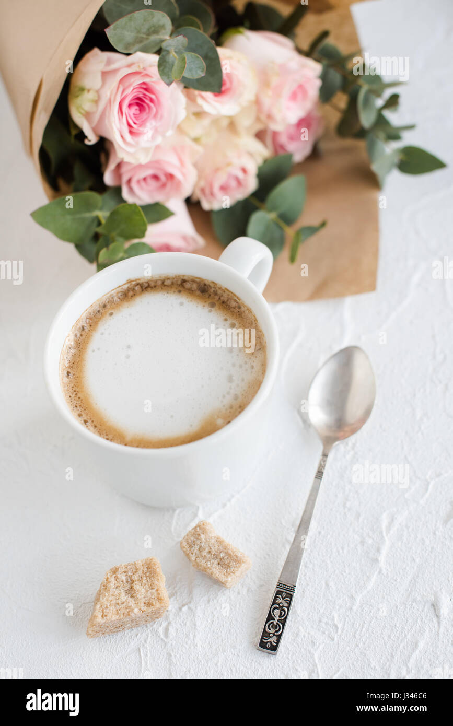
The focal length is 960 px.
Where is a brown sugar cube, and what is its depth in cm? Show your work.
Pixel: (128, 597)
Edges: (86, 634), (161, 569)
Span in pixels = √((161 - 86)² + (634 - 569)²) = 99 px
True span ≈ 3.8 cm
Depth = focal length × true span / span in pixels = 960 × 3.8 / 99 = 36.8 cm
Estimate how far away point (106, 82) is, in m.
0.41
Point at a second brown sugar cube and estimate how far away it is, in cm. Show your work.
Pixel: (214, 554)
Edges: (187, 533), (242, 576)
Span in pixels = √((242 - 187)² + (576 - 533)²) = 70 px
True span ≈ 2.8 cm
Depth = focal length × true span / span in pixels = 960 × 2.8 / 70 = 38.4 cm
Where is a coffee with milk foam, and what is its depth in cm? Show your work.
Pixel: (162, 361)
Edges: (62, 387), (263, 336)
Span in pixels = √((263 - 62)² + (387 - 336)²) = 207 px
True span ≈ 8.2 cm
Depth = focal length × true span / span in pixels = 960 × 8.2 / 207 = 38.0 cm
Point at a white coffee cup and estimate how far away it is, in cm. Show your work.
Pixel: (200, 454)
Edges: (167, 504), (189, 254)
Span in pixels = √((189 - 167)² + (504 - 254)²) = 251 px
True span ≈ 9.9 cm
Depth = focal length × true span / span in pixels = 960 × 9.9 / 251 = 37.9 cm
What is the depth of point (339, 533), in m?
0.39
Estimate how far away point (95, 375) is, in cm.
37.9
